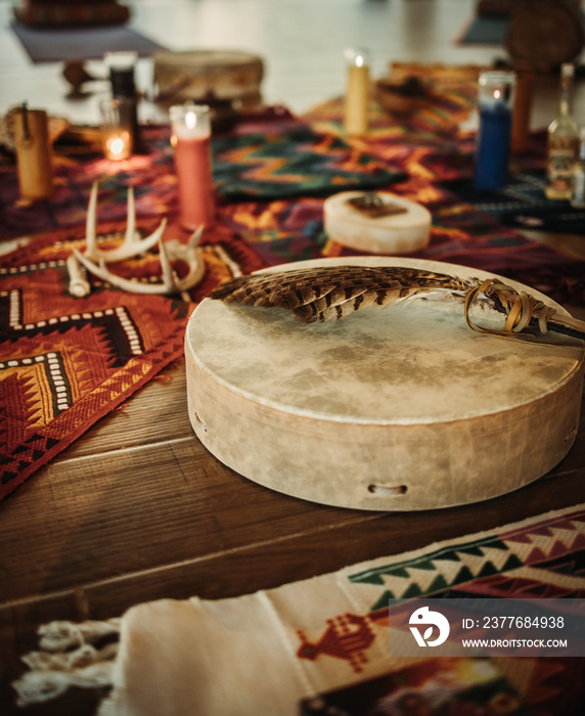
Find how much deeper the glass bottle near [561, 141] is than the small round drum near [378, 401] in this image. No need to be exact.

~76 centimeters.

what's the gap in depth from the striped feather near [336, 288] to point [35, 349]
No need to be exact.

~20 centimeters.

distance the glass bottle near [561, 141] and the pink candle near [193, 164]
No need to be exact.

~62 centimeters.

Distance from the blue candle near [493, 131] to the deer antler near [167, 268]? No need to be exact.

~72 centimeters.

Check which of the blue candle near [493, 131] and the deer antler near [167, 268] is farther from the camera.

The blue candle.

